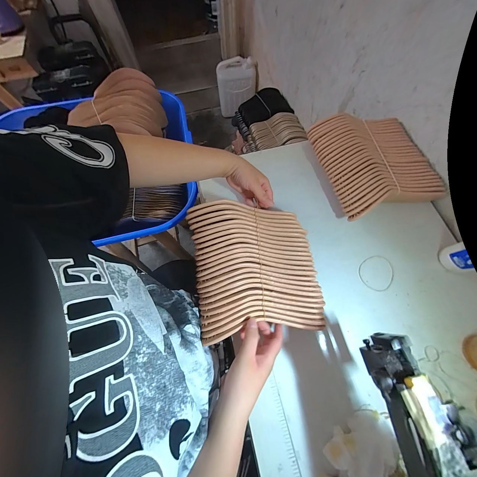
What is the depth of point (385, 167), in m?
0.434
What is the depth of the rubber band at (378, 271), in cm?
43.3
